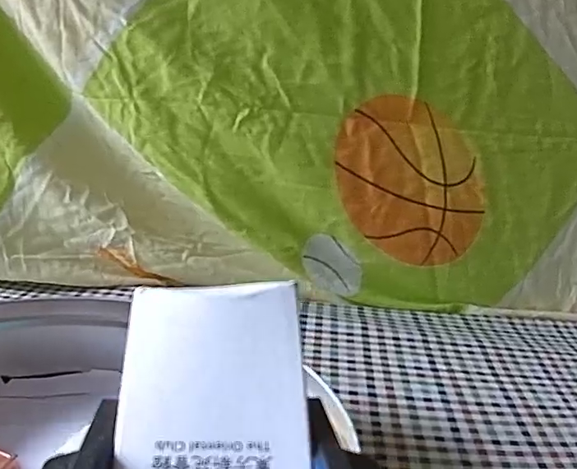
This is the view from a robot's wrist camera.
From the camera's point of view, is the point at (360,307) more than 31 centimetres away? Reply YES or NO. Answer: YES
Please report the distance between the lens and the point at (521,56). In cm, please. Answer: Around 42.5 centimetres
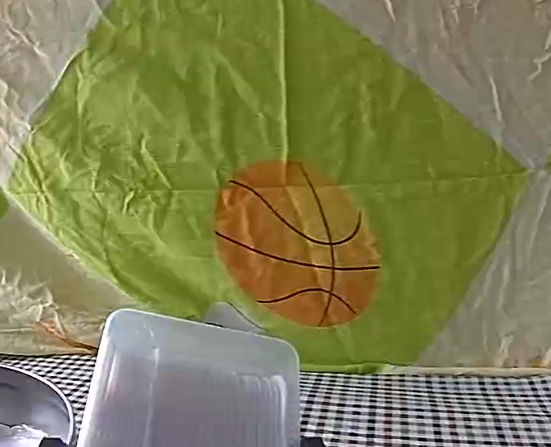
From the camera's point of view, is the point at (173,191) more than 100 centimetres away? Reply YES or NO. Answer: NO
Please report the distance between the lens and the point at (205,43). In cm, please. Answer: Around 44.5 centimetres
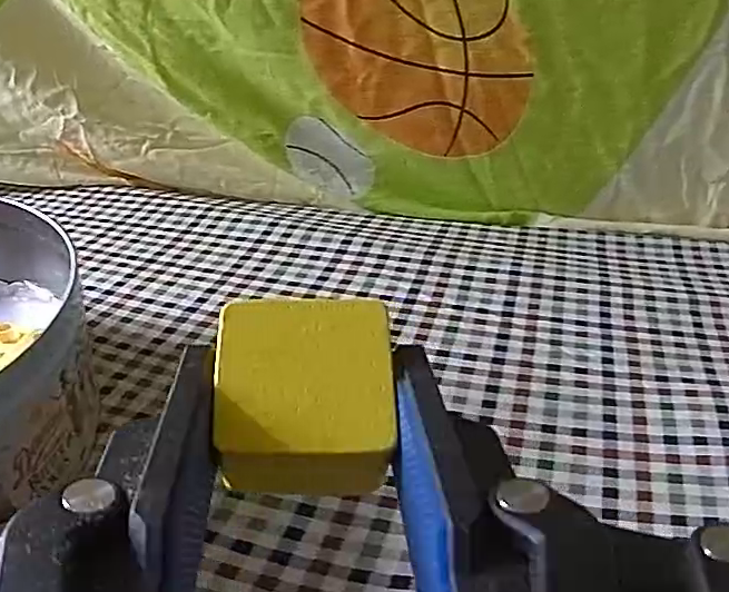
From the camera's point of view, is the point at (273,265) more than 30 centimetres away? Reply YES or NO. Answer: YES
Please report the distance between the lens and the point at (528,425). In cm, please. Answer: Around 28.6 centimetres
